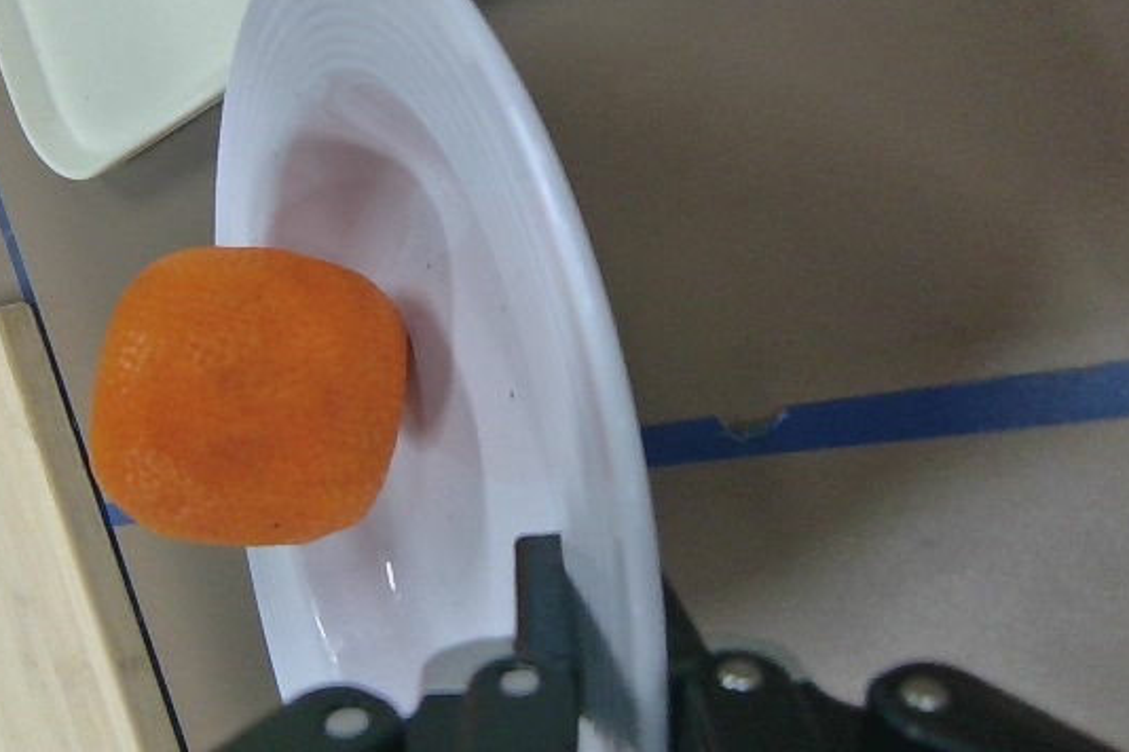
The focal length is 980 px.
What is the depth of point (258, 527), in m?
0.211
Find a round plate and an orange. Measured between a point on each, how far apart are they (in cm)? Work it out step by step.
Round plate: pixel (387, 151), depth ≈ 21.1 cm
Orange: pixel (254, 362), depth ≈ 20.4 cm
Gap in the image plane ≈ 5.2 cm
Depth gap = 21.1 − 20.4 = 0.7 cm
Total distance = √(gap in the image plane² + depth gap²) = √(5.2² + 0.7²) = 5.2 cm
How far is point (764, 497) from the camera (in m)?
0.207
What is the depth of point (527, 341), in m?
0.140
